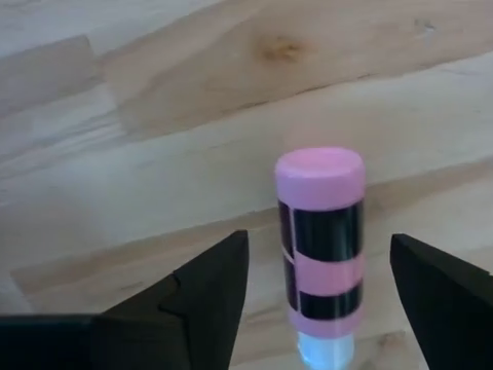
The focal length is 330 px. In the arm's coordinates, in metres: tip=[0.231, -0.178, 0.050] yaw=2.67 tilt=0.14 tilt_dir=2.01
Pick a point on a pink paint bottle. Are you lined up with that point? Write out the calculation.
Pink paint bottle: pixel (317, 247)
Going straight down, the gripper lands at: (315, 229)
Error right in the picture ≈ 0.001 m
Error up in the picture ≈ -0.008 m
Picture right, in the arm's axes = (cos(yaw), sin(yaw)) = (cos(2.67), sin(2.67)) = (-0.891, 0.454)
Picture up, in the arm's axes = (-sin(yaw), cos(yaw)) = (-0.454, -0.891)
Move = error right × picture right + error up × picture up = 0.001 × (-0.891, 0.454) + (-0.008) × (-0.454, -0.891) = (0.003, 0.008) m
New position = tip + move = (0.231, -0.178) + (0.003, 0.008) = (0.234, -0.170) m
Distance to move = √(0.003² + 0.008²) = 0.009 m
Lined up (within 0.02 m)? 0.009 < 0.02, so yes
